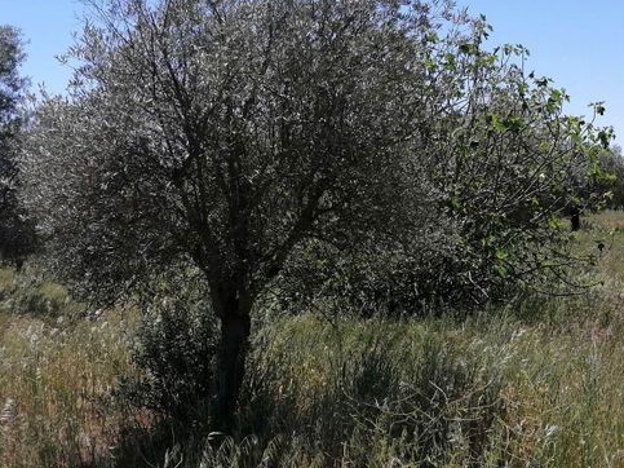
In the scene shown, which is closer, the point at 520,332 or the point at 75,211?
the point at 75,211

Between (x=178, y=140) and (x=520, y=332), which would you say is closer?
(x=178, y=140)

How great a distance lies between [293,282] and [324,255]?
464 millimetres

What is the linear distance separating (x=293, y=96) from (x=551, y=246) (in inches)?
323

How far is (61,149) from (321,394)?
306 centimetres

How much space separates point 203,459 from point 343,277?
2650 mm

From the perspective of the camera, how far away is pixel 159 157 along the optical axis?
19.1 ft

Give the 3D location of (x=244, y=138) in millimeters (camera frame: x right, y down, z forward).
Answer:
(-542, -776, 5863)

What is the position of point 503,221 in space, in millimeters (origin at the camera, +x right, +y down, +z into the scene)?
(3138, -202, 11475)

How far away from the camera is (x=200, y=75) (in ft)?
18.7

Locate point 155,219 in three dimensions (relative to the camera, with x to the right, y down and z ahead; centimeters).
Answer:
(-128, -12, 598)

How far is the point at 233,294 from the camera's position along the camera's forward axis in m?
6.48

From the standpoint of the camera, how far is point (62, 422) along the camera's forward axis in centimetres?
665

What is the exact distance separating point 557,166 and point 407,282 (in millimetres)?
3159

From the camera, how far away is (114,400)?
275 inches

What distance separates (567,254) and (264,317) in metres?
6.12

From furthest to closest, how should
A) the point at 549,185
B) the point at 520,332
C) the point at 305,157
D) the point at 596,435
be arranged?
the point at 549,185, the point at 520,332, the point at 305,157, the point at 596,435

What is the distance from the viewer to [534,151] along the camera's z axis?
37.8ft

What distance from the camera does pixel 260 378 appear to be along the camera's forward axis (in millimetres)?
6831

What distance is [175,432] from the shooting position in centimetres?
617

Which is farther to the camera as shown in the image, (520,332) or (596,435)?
(520,332)

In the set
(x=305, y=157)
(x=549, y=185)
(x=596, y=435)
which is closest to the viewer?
(x=596, y=435)

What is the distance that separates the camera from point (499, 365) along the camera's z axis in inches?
239
